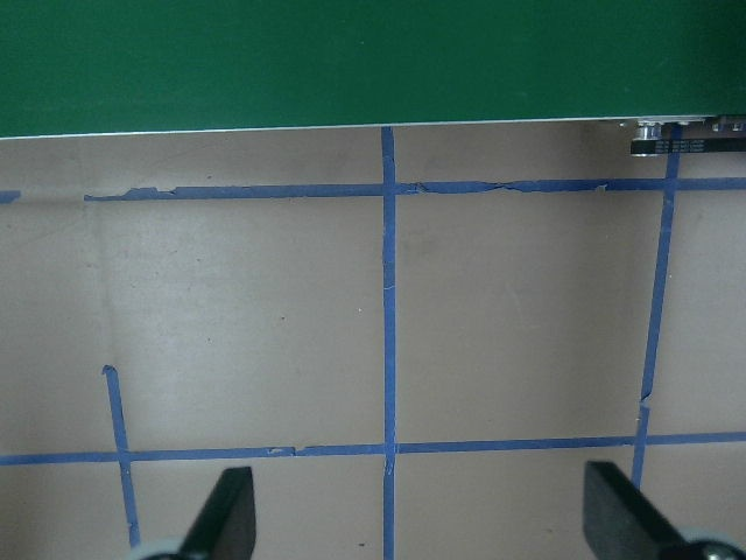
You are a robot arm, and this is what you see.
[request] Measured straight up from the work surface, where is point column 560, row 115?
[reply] 7.3 cm
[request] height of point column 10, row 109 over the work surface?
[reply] 7.2 cm
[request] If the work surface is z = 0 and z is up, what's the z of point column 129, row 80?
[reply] 7.1 cm
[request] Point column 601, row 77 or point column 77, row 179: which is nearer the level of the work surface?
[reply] point column 77, row 179
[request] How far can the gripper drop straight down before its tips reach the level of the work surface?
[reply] 30.8 cm
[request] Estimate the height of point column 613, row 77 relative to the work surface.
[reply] 7.0 cm
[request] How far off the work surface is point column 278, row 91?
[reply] 7.2 cm
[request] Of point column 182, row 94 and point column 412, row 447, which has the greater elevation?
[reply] point column 182, row 94
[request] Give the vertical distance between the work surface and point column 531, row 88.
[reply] 7.2 cm
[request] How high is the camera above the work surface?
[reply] 44.9 cm
